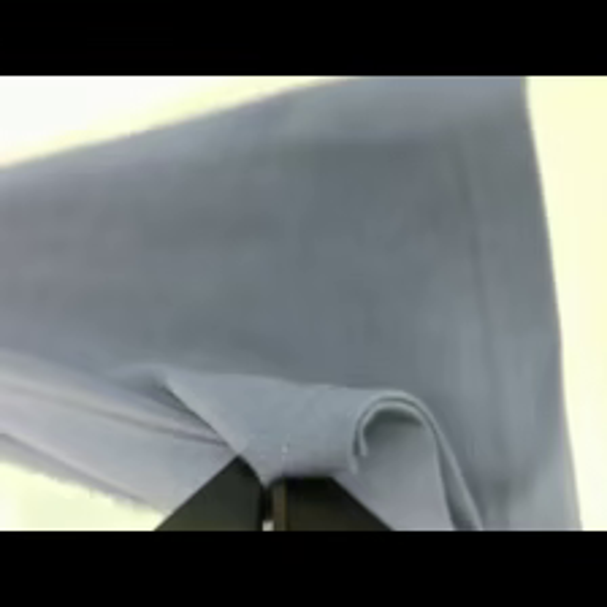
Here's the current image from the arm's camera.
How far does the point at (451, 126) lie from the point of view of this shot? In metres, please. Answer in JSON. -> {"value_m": 0.199}
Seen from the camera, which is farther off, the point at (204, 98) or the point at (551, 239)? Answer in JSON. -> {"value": "point at (204, 98)"}
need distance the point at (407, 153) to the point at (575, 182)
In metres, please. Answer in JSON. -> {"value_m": 0.052}
